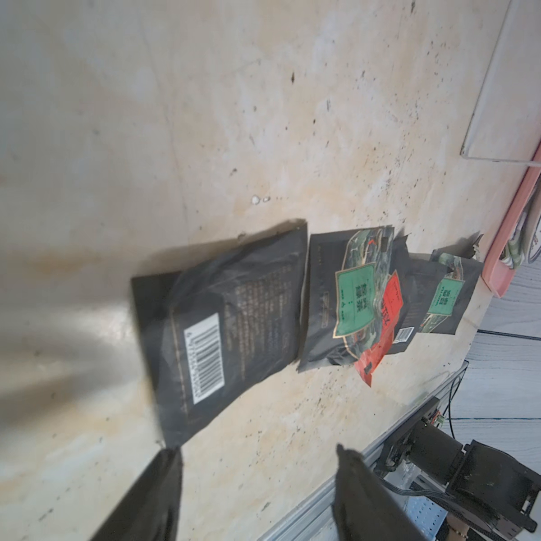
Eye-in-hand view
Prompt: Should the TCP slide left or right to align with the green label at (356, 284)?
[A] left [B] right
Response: [B]

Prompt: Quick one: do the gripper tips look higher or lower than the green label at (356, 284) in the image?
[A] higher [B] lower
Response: [B]

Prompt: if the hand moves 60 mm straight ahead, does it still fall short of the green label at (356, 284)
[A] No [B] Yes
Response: [B]

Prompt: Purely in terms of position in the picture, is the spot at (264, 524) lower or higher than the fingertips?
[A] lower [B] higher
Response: [A]

